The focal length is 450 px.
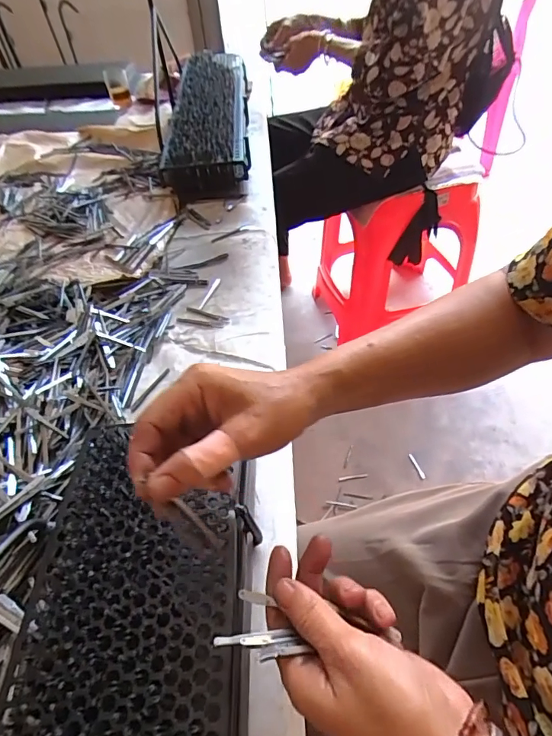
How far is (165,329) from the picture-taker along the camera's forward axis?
0.575m

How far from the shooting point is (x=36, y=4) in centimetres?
149.0

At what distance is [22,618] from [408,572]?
32.2 cm

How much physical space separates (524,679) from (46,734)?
0.300 metres

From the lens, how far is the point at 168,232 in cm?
72.3

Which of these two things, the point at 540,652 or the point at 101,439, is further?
the point at 101,439

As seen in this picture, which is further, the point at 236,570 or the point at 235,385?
the point at 236,570

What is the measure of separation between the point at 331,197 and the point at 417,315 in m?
0.748

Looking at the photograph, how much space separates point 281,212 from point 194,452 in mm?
913

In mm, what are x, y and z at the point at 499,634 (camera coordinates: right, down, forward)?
(158, 189, 317)

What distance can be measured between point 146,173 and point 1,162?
327mm

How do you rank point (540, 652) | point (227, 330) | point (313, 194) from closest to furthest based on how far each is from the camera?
point (540, 652) → point (227, 330) → point (313, 194)

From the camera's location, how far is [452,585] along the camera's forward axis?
376 mm

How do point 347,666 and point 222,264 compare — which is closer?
point 347,666

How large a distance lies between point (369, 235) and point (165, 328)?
2.307 feet

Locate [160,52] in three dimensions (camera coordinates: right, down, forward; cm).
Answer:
(-25.2, -69.0, 97.4)

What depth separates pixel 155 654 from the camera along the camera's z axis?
268mm

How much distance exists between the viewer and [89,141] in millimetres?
987

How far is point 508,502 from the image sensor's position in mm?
392

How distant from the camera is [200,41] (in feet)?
7.165

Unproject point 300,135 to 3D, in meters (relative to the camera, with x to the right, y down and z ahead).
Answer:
(0.067, -0.648, 1.240)

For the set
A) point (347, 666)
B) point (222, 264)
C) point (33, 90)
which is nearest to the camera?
point (347, 666)

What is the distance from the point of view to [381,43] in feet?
2.783
